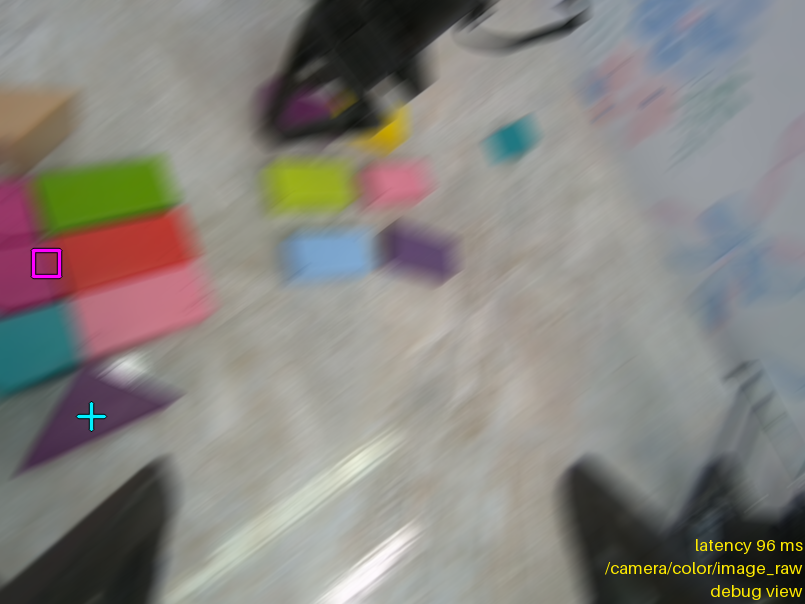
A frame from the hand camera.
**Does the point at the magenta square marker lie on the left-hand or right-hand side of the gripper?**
Left

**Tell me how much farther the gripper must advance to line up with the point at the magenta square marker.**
10.3 cm

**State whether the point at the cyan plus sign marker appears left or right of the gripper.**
Left

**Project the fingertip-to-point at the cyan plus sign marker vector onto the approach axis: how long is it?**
5.8 cm

